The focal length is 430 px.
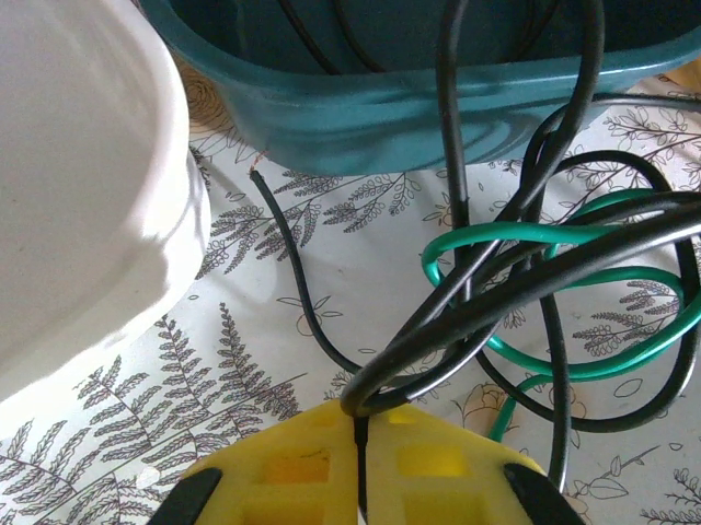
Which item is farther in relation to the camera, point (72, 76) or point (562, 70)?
point (72, 76)

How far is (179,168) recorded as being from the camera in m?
0.09

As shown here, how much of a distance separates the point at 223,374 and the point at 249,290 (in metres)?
0.03

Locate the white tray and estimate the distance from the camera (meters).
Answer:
(77, 164), 0.155 meters

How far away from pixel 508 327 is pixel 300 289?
2.86 inches

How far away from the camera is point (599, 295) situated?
15.0cm

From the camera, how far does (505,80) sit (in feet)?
0.31

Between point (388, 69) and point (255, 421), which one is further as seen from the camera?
point (388, 69)

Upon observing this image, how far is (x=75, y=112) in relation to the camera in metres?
0.16

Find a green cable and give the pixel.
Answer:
[526, 232]

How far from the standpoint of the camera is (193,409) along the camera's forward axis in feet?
0.45

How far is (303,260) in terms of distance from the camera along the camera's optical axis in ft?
0.49

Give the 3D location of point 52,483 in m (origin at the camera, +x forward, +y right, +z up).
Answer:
(0.129, -0.092, -0.067)

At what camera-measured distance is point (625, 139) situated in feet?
0.55

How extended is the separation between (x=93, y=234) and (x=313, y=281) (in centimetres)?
7.9

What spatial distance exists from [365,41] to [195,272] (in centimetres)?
11.6

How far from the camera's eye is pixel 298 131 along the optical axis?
11.7cm

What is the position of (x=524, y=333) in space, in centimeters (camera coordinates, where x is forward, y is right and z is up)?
(14.6, 5.8, -2.4)

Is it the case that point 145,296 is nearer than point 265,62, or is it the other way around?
point 145,296

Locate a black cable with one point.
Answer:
[383,377]

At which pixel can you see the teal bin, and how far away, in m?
[383, 120], 0.111 m
